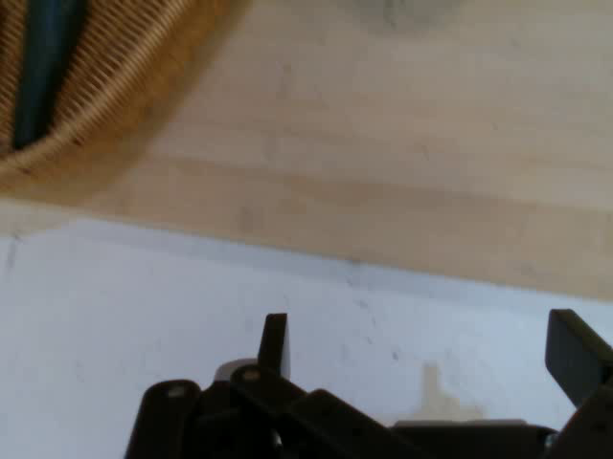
**How far away from the viewer does the spot at (384, 41) sit? Reply in plain English.**
Close to 15.2 inches.

**How far away from the viewer does the spot at (449, 268) sit? Reply in plain English.**
Close to 13.7 inches.

**How far away from the viewer does the spot at (389, 32) sit? Reply in plain English.**
Close to 15.3 inches.

**How far away from the viewer does the spot at (549, 250) sit? Reply in plain English.**
Close to 13.4 inches.

